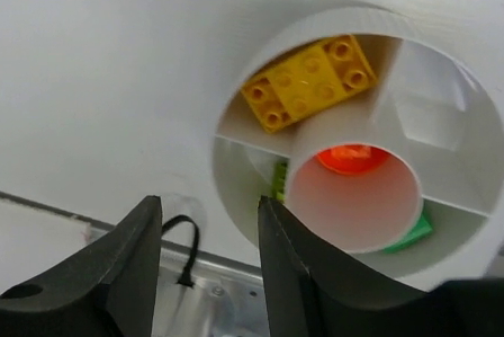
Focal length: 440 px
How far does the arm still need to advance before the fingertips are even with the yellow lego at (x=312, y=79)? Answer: about 3.6in
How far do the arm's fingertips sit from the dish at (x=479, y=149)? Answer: about 6.9in
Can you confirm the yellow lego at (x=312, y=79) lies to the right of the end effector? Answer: yes
